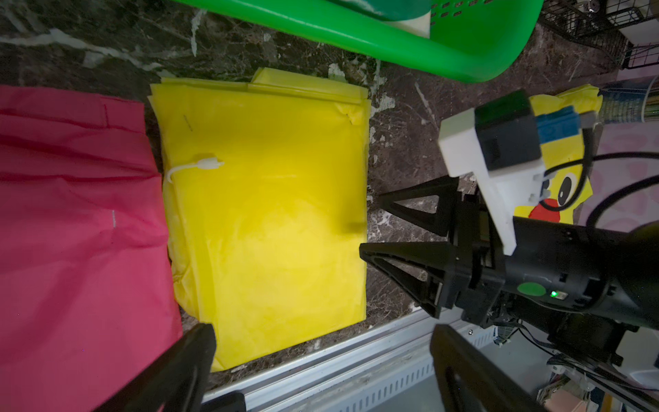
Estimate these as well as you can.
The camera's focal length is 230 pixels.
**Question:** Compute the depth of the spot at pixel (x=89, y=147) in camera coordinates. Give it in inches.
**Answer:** 5.6 in

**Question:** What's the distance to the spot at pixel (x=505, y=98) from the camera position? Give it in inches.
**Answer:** 5.1 in

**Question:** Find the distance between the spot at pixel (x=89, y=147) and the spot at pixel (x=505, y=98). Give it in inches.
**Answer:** 9.8 in

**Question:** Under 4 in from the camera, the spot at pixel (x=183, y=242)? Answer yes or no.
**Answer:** no

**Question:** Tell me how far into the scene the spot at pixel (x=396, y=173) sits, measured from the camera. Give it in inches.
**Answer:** 10.8 in

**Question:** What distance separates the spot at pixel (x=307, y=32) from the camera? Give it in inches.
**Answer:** 4.5 in

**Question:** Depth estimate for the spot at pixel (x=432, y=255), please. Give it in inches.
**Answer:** 6.8 in

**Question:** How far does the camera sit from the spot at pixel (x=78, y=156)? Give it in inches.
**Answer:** 5.6 in

